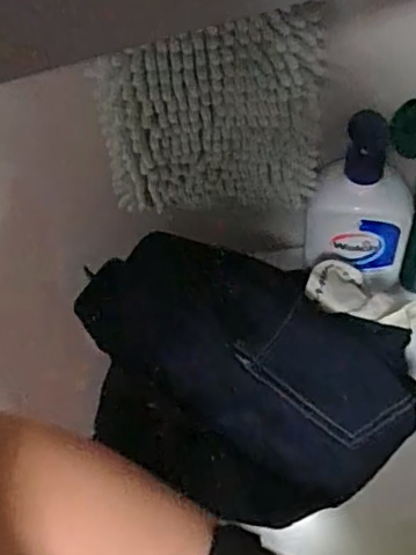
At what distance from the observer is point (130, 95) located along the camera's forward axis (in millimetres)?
433

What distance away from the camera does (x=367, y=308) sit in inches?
19.20

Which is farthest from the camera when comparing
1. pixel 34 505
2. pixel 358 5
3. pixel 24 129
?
pixel 24 129

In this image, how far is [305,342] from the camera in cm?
51.1

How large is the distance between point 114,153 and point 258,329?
0.18 metres

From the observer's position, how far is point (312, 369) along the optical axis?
50.6 centimetres

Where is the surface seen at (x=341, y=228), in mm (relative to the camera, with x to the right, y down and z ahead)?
(111, -41, 551)

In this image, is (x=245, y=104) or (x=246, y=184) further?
(x=246, y=184)

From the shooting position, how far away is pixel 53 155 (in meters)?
0.51

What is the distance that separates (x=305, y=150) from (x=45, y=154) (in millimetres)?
199

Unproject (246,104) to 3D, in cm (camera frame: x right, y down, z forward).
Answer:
(2.6, -11.8, 44.6)

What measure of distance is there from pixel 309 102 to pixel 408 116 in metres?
0.11

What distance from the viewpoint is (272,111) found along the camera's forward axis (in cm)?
45.4

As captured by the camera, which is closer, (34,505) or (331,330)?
(34,505)

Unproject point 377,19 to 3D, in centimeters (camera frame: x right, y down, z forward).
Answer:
(11.4, -17.3, 42.9)

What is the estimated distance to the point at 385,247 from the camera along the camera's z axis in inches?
22.15

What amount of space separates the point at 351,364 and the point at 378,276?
0.13 m

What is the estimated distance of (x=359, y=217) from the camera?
0.53m

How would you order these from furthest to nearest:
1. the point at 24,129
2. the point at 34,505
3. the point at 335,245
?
1. the point at 335,245
2. the point at 24,129
3. the point at 34,505

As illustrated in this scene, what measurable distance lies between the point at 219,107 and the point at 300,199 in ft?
0.40

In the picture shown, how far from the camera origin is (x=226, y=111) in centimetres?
45.0

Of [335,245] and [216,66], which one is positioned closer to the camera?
[216,66]

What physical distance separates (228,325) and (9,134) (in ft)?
0.72
